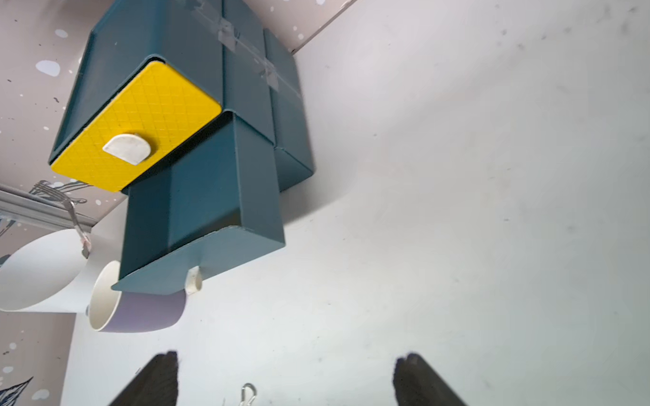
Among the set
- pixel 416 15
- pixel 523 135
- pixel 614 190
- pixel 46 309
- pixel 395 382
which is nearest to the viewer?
pixel 395 382

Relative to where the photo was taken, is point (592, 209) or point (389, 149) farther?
point (389, 149)

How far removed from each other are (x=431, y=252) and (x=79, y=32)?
57.0cm

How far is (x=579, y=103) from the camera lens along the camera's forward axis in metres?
0.283

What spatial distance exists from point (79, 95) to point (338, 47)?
1.097 ft

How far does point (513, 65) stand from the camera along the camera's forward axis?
1.047 feet

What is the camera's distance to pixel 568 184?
0.884ft

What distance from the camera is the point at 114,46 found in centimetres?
30.0

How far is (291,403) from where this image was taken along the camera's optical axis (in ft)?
1.066

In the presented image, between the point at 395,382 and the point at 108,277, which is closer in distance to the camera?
the point at 395,382

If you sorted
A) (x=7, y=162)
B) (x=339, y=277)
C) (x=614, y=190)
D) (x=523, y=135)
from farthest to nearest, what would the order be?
(x=7, y=162) → (x=339, y=277) → (x=523, y=135) → (x=614, y=190)

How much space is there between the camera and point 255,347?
36.8 centimetres

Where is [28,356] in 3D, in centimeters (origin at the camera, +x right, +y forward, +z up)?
(-58.6, 57.6, -28.3)

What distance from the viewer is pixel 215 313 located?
0.415 meters

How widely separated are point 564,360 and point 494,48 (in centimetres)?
25.6

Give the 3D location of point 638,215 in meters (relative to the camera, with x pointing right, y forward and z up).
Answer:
(0.205, 0.245, -0.007)

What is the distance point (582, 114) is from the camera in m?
0.279

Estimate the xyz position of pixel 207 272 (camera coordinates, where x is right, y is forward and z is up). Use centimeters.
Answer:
(-12.1, 31.7, -6.5)

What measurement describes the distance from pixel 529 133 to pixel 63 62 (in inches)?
25.25

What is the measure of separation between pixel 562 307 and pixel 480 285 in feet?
0.162

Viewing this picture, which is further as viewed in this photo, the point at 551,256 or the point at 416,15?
the point at 416,15

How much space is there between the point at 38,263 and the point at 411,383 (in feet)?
2.032

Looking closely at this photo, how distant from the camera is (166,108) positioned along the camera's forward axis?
259 mm
